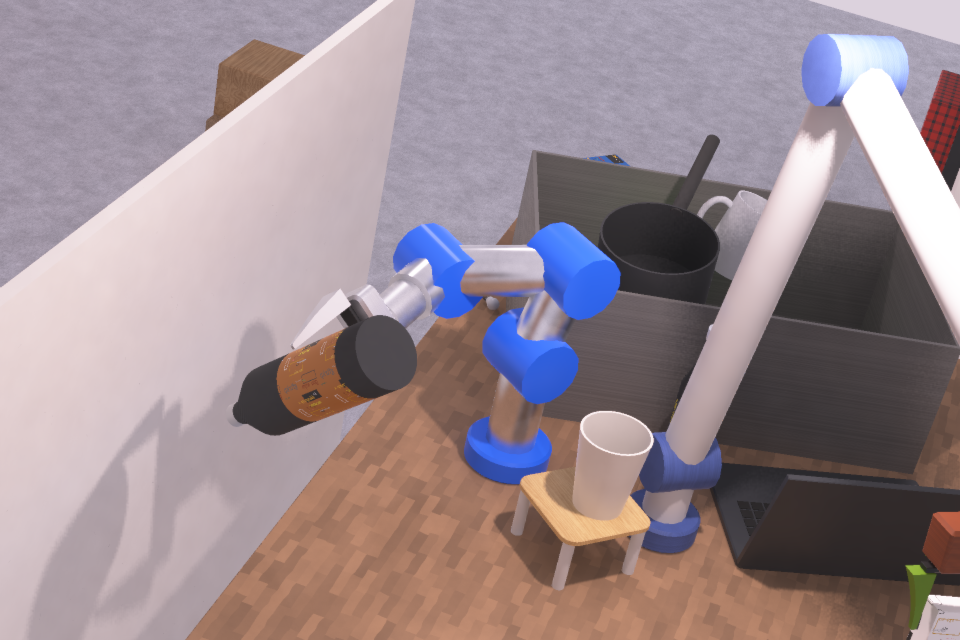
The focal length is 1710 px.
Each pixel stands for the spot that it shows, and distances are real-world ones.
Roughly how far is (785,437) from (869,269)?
1.440 ft

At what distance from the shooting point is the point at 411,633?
199.9 cm

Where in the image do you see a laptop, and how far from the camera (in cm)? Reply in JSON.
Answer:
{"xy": [828, 521], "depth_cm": 213.7}

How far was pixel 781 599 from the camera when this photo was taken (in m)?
2.178

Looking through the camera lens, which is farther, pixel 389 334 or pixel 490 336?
pixel 490 336

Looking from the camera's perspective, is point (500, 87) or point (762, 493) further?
point (500, 87)

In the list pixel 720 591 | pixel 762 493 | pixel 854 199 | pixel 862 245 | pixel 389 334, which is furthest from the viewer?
pixel 854 199

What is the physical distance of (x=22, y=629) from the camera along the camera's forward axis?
84.04 inches

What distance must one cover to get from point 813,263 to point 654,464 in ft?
2.343

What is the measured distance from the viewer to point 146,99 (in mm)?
5054

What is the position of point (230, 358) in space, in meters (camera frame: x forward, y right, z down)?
(2.546, -0.372, 0.057)

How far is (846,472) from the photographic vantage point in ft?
8.038

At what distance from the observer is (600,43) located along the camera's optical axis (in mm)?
6085

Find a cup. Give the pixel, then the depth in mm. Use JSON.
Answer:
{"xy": [608, 462], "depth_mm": 2053}

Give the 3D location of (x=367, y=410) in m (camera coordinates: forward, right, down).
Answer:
(2.364, -0.156, 0.125)

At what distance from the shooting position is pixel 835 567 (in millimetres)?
2222

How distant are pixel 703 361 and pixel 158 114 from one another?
3.225m

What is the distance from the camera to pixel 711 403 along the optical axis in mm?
2087

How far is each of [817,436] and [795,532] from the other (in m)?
0.318
